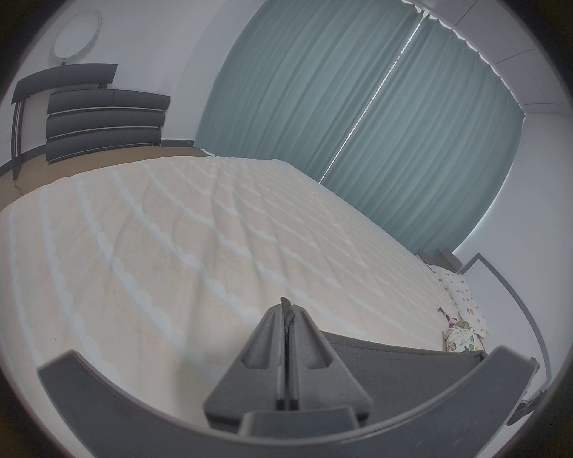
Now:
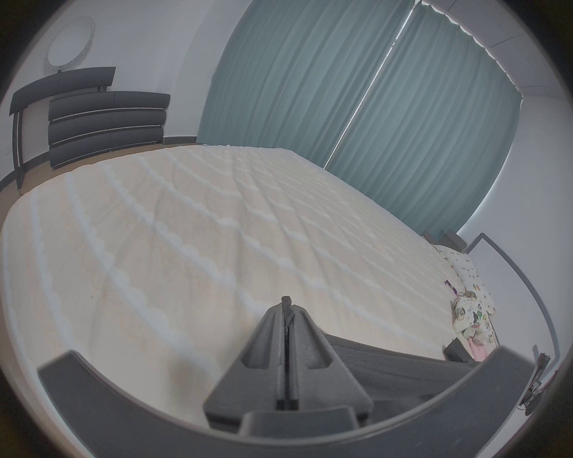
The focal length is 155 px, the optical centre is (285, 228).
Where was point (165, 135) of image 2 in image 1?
[162, 137]
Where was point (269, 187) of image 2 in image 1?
[252, 209]
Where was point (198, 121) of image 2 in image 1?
[196, 125]
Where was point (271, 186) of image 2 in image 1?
[254, 207]
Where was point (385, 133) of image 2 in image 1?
[385, 149]
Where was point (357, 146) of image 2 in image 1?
[356, 161]
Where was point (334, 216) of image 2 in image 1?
[324, 243]
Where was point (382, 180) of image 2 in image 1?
[379, 197]
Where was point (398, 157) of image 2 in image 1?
[397, 173]
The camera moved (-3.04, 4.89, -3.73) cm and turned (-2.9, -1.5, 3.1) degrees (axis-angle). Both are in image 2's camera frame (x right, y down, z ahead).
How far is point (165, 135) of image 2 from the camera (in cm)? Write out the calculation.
Same point in image 1: (162, 137)
Lens distortion: too large to triangulate
Depth by eye ≈ 132.4 cm
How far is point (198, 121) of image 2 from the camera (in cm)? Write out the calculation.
Same point in image 1: (196, 125)
Lens distortion: too large to triangulate
Depth by eye ≈ 154.9 cm
